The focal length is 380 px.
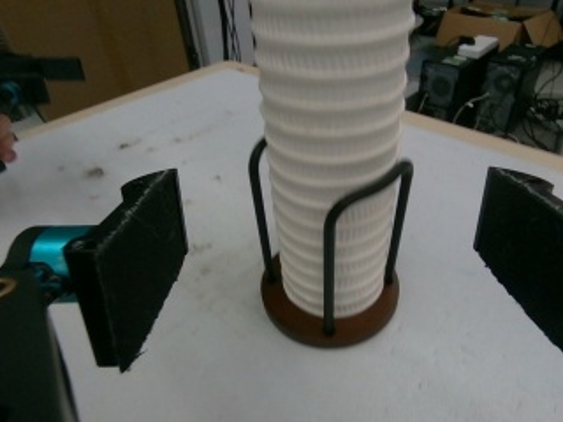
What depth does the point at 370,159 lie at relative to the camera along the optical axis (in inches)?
7.55

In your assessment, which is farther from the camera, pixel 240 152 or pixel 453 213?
pixel 240 152

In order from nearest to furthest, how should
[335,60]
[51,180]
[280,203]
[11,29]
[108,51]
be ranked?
1. [335,60]
2. [280,203]
3. [51,180]
4. [11,29]
5. [108,51]

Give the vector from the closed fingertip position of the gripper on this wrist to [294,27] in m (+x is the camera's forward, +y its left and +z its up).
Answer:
(0.046, 0.009, 0.085)

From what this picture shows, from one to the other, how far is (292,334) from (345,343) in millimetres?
37

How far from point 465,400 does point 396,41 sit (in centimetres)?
21.0

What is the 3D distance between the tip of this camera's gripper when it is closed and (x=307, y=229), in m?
0.111

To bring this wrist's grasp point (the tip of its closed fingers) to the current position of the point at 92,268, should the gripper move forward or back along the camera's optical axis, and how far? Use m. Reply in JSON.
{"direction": "back", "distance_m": 0.042}

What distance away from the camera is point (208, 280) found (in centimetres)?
32.1

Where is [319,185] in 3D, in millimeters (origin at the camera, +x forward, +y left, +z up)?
(199, -20, 13)

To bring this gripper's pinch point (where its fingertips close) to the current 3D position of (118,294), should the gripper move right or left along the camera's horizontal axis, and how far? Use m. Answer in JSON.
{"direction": "left", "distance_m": 0.046}

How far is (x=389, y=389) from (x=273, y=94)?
19.1cm

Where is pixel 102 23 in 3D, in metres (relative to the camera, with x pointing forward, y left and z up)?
(1.769, 0.811, 0.854)

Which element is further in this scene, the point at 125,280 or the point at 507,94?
the point at 507,94

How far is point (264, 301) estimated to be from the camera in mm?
286

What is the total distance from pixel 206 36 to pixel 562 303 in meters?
2.244

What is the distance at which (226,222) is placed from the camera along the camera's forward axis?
0.378 m

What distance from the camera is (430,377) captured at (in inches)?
9.43

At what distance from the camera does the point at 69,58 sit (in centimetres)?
39.8

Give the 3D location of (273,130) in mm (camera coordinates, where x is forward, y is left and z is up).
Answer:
(202, 4, 42)

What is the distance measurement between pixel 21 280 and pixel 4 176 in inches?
20.27

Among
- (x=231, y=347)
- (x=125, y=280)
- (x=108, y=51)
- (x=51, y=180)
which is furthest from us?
(x=108, y=51)

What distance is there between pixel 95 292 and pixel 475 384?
0.244m

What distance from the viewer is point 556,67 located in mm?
2235

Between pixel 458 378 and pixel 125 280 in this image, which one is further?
pixel 458 378

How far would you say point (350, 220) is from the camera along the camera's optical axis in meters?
0.213

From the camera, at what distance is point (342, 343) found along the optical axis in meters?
0.256
